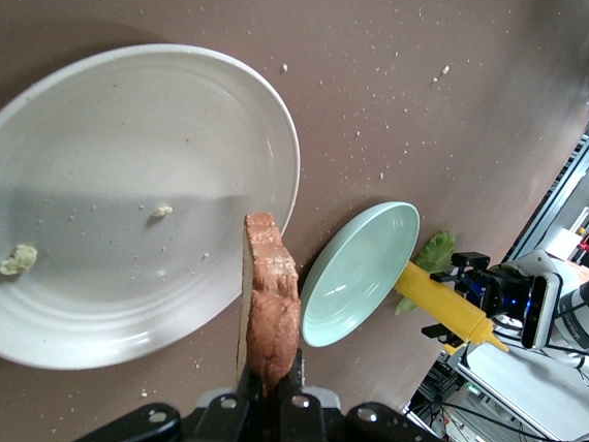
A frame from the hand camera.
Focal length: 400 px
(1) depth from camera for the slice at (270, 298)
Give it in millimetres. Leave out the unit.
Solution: 143
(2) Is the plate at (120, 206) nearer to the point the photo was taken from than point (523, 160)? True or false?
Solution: true
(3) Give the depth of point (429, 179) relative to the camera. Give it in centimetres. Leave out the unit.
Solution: 51.4
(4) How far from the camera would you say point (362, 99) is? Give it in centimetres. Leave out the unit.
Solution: 33.2
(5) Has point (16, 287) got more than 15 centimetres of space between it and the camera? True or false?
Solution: true
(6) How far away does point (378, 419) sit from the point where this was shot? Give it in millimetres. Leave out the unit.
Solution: 105
